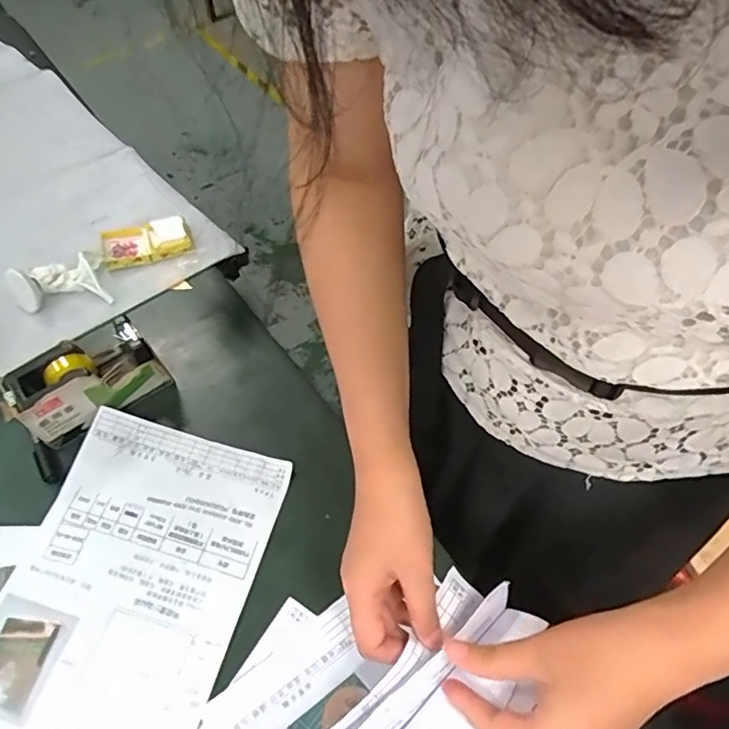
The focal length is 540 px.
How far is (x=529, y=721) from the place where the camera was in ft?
0.964

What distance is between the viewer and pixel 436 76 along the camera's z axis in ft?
0.682

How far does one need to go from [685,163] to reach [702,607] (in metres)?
0.211

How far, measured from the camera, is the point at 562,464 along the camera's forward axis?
410 millimetres

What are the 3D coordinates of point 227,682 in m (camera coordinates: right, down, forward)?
(-0.109, 0.254, 0.426)

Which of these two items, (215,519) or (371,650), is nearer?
(371,650)

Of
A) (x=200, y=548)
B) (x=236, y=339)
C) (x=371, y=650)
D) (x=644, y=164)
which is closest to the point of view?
(x=644, y=164)

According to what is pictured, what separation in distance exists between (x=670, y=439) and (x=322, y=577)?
0.972ft

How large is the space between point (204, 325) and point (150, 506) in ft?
0.711

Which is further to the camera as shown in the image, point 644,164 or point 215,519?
point 215,519

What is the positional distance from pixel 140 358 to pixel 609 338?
0.431 meters

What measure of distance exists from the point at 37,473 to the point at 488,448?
0.431m

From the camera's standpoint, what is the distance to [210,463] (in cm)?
53.2

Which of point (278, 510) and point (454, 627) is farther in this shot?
point (278, 510)

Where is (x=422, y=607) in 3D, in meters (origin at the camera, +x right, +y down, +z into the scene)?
(0.037, 0.155, 0.345)

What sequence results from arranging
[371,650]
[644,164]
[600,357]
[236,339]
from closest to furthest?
[644,164] < [600,357] < [371,650] < [236,339]

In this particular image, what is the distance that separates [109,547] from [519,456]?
0.371 metres

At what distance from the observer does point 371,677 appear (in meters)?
0.435

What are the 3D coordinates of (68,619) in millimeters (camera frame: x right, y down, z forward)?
(-253, 217, 452)

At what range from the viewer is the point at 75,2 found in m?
1.835

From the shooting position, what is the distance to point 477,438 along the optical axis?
454mm

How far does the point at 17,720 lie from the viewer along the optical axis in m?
0.410

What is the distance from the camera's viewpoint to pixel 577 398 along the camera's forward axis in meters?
0.347
